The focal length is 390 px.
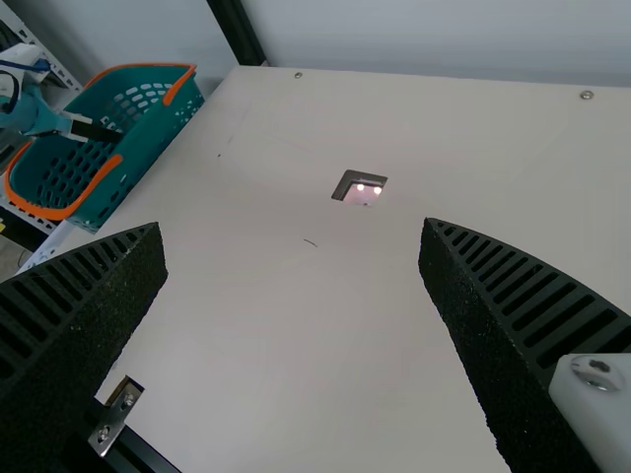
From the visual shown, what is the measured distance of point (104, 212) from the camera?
2.169 feet

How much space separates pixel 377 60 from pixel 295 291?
1.444ft

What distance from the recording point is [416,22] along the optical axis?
1.886ft

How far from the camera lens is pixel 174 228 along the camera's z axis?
0.586 m

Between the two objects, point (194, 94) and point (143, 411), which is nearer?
point (143, 411)

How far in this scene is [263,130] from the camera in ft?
2.106

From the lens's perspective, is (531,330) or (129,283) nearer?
(531,330)

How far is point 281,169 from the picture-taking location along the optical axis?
578 millimetres

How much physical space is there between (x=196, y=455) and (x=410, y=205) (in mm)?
363

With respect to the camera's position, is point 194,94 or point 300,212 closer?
point 300,212

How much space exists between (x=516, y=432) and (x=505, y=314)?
21mm

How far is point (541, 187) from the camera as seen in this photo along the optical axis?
429 millimetres

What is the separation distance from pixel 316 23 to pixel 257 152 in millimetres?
256

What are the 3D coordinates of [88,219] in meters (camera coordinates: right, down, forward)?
(-0.387, -0.028, 0.651)

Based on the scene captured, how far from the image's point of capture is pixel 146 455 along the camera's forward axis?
412 millimetres

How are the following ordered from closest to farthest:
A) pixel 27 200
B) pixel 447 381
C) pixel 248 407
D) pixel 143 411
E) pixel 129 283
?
1. pixel 129 283
2. pixel 447 381
3. pixel 248 407
4. pixel 143 411
5. pixel 27 200

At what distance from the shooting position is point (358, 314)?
42.1 cm

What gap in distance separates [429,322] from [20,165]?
2.601 ft

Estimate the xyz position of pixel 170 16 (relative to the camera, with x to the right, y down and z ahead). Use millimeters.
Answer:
(-317, -476, 829)

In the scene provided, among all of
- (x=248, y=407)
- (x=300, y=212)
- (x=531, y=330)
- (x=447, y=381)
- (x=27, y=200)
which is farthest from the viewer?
(x=27, y=200)

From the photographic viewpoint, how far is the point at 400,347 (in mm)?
389

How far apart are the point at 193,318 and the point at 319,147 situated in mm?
299

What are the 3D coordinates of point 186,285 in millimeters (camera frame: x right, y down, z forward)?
(-174, 66, 518)
